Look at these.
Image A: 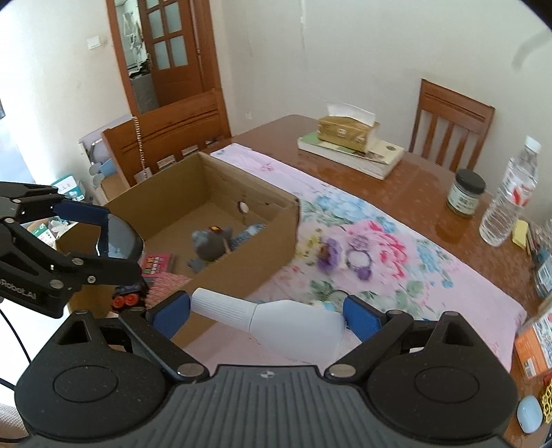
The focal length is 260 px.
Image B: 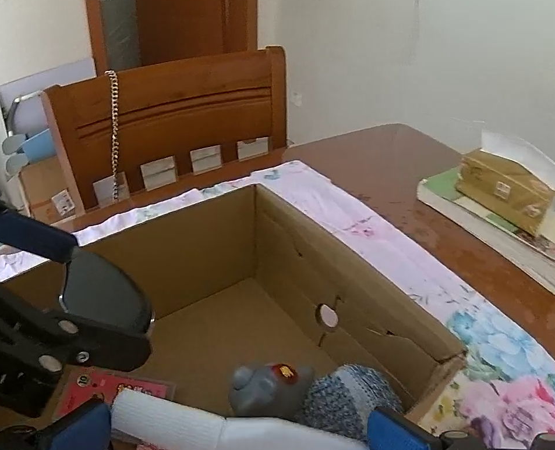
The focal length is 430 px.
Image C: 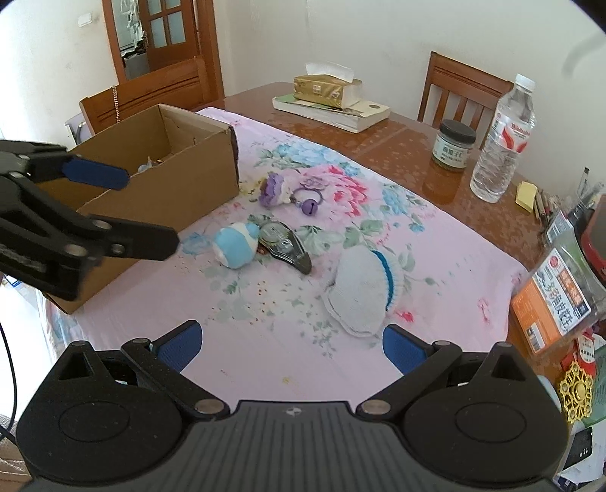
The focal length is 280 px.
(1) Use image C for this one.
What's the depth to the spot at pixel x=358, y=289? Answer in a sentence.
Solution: The z-distance from the camera to the spot at pixel x=358, y=289 is 23.3 centimetres.
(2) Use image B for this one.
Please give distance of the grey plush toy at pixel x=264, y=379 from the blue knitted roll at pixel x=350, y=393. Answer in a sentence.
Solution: A string stretched from the grey plush toy at pixel x=264, y=379 to the blue knitted roll at pixel x=350, y=393 would measure 6.9 centimetres.
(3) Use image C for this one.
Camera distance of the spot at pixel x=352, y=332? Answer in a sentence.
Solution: The spot at pixel x=352, y=332 is at a depth of 23.7 centimetres.
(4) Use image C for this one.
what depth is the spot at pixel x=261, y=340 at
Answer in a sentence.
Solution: The z-distance from the camera to the spot at pixel x=261, y=340 is 24.8 centimetres.
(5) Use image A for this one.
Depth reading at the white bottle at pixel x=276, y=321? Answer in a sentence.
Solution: The white bottle at pixel x=276, y=321 appears at a camera distance of 11.7 centimetres.
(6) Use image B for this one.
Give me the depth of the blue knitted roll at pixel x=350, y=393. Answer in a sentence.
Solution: The blue knitted roll at pixel x=350, y=393 sits 27.7 centimetres from the camera.
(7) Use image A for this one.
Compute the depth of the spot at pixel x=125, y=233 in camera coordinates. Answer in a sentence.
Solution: The estimated depth of the spot at pixel x=125, y=233 from the camera is 17.9 centimetres.
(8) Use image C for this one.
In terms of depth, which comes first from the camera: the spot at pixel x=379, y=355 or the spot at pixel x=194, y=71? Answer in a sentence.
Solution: The spot at pixel x=379, y=355 and the spot at pixel x=194, y=71 differ in depth, and the closer of them is the spot at pixel x=379, y=355.
